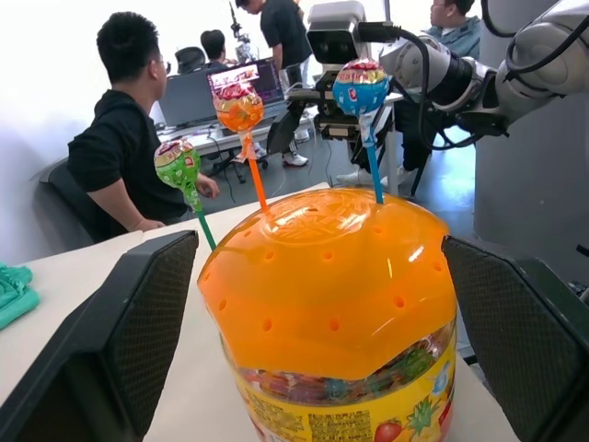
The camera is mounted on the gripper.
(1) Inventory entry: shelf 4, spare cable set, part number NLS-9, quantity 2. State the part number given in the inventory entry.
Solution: NLS-9
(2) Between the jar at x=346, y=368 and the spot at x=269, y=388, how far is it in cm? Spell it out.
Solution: Four centimetres
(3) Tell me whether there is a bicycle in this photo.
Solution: No, there is no bicycle in view.
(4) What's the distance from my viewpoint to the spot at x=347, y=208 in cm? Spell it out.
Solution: Twenty centimetres
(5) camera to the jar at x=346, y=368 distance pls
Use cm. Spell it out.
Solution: Fifteen centimetres
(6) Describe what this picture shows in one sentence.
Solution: A big tub of sweets with three lollipops stuck in its top stands on a table between two dark gripper fingers, with people, monitors and a robot arm in the room behind.
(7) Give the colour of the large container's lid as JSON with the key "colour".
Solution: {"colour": "orange"}
